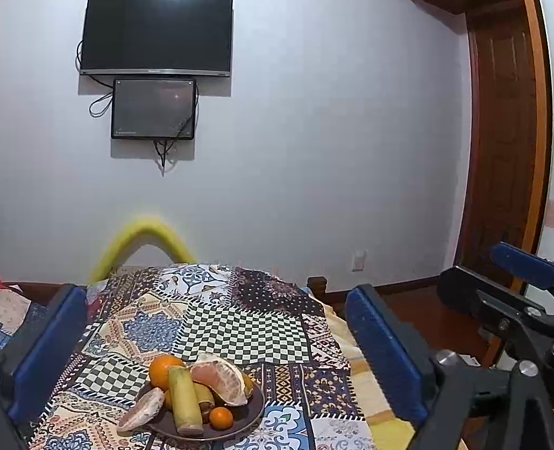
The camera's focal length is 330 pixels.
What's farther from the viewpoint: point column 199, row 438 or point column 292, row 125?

Point column 292, row 125.

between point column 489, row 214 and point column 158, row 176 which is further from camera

Point column 489, row 214.

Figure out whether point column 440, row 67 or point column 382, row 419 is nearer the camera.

Point column 382, row 419.

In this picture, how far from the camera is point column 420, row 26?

5.8 feet.

